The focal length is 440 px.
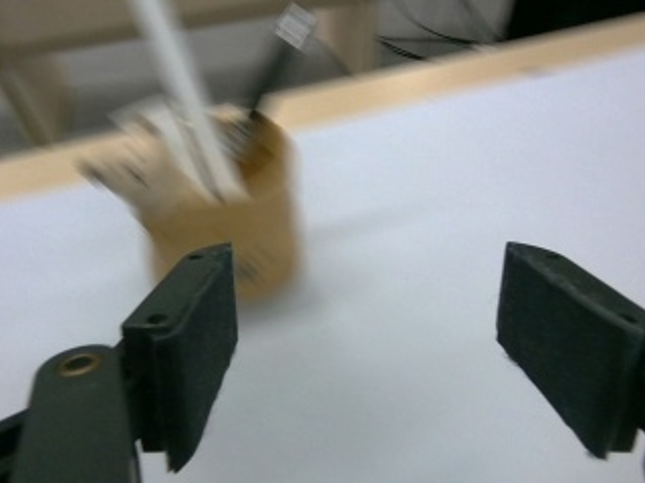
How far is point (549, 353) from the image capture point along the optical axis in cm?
8.3

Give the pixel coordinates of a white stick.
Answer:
[184, 91]

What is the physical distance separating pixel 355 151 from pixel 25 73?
5.081ft

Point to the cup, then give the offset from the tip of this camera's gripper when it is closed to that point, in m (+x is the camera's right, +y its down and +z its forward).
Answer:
(226,222), offset (-0.053, -0.015, 0.073)

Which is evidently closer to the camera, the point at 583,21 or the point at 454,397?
the point at 454,397

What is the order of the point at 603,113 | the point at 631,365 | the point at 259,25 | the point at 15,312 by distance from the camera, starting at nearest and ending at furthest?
1. the point at 631,365
2. the point at 15,312
3. the point at 603,113
4. the point at 259,25

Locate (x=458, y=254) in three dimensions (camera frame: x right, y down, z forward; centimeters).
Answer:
(8.0, 0.8, 25.5)

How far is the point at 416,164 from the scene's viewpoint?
0.317 metres

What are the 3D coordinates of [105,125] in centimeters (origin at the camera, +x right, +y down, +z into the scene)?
(-81.9, -43.9, 165.6)

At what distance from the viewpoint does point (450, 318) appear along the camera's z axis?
22.4 centimetres

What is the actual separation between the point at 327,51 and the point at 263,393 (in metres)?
2.026

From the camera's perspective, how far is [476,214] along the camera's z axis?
0.278 metres

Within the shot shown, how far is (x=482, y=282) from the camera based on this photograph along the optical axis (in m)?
0.239

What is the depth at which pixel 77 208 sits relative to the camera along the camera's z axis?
29.7 centimetres

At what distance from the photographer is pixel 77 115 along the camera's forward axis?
1722 mm

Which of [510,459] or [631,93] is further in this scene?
[631,93]

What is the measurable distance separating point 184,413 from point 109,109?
1.939 m

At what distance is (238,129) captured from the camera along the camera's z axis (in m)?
0.212
